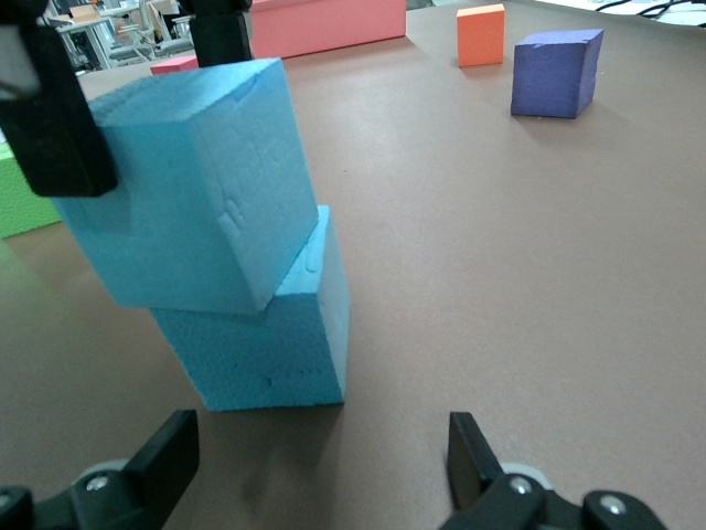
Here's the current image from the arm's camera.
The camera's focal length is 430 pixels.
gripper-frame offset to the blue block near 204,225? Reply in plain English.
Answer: Move 0.031 metres to the left, 0.076 metres up and 0.038 metres back.
